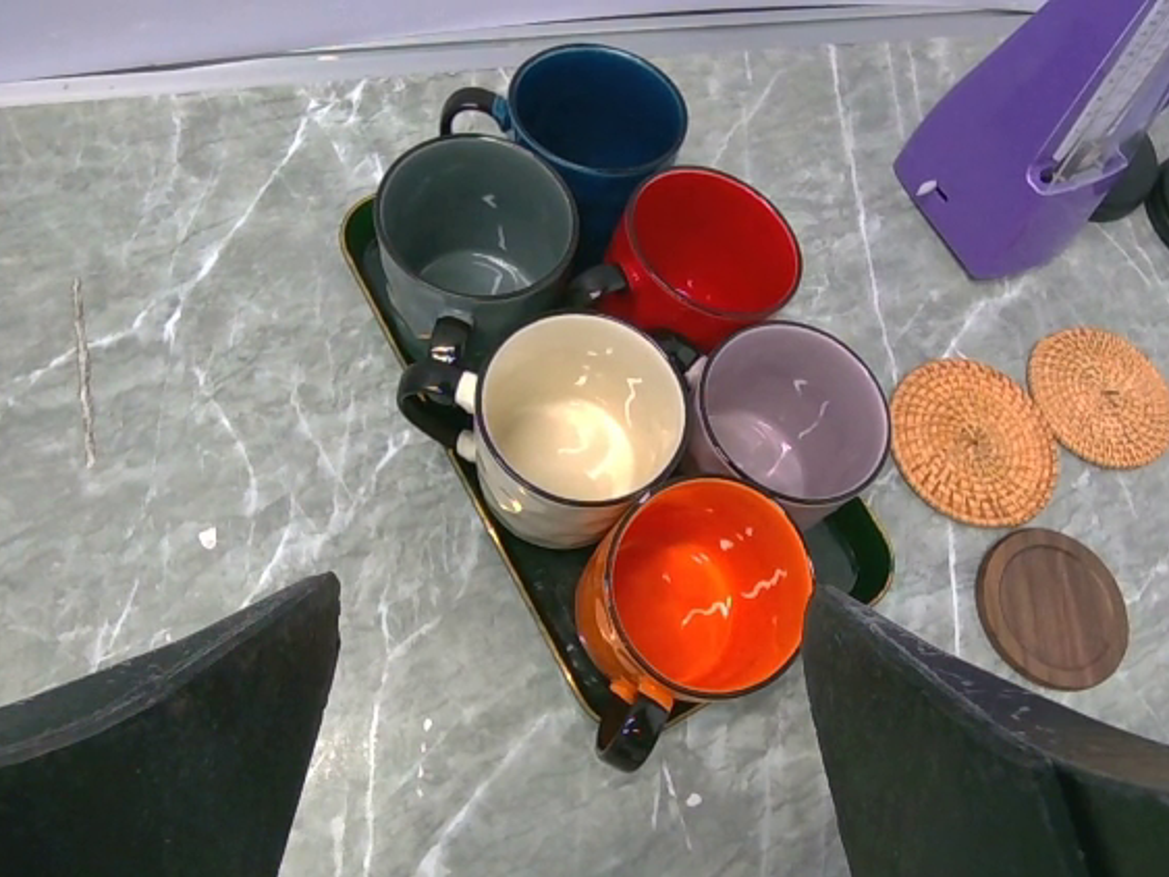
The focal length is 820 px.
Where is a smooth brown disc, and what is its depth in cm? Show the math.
Location: (1049, 597)
Endpoints: (991, 549), (1113, 671)
Span in the image = sqrt((1113 - 991)^2 + (671 - 549)^2) = 173 px
Actual span: about 9.1 cm
Distance from the camera = focal length * actual span / span in the image = 820 * 9.1 / 173 = 43.1 cm
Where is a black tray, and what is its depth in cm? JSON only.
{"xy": [850, 549], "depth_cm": 43.1}
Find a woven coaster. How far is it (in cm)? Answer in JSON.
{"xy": [974, 452], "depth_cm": 46.9}
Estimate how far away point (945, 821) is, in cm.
8.6
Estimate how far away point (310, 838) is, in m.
0.344
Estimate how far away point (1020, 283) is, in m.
0.528
